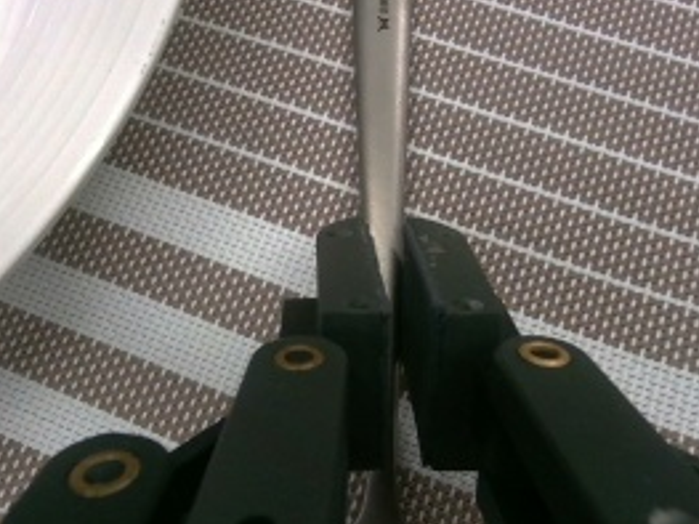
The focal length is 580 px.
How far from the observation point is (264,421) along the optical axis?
6.0cm

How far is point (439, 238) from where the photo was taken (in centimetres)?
9.5

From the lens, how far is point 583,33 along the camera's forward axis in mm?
126

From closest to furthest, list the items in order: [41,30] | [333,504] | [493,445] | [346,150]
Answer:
[333,504] → [493,445] → [41,30] → [346,150]

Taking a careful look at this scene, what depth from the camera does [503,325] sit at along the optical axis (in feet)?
0.246

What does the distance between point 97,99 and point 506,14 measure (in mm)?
88

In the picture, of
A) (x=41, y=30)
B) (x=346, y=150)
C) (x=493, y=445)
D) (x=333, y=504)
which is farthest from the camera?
(x=346, y=150)

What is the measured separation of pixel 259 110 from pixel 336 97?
0.016 m

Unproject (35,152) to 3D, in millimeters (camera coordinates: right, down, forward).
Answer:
(-46, -16, 85)

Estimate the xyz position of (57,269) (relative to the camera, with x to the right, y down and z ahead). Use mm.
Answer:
(-58, 2, 114)

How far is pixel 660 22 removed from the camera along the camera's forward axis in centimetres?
12.6

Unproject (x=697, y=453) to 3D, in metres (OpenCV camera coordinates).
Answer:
(0.061, 0.034, 0.100)

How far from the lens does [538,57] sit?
4.90 inches

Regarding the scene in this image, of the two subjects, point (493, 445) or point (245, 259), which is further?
point (245, 259)

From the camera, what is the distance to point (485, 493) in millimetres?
80

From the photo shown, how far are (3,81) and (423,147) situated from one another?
0.076 meters

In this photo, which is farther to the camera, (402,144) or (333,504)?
(402,144)

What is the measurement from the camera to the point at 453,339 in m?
0.075

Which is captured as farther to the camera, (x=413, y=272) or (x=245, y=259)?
(x=245, y=259)

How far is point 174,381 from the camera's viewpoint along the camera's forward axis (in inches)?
4.23

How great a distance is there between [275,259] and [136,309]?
0.094 ft

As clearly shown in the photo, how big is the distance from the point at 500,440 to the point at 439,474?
1.08 inches

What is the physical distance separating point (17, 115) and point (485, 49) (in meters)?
0.091
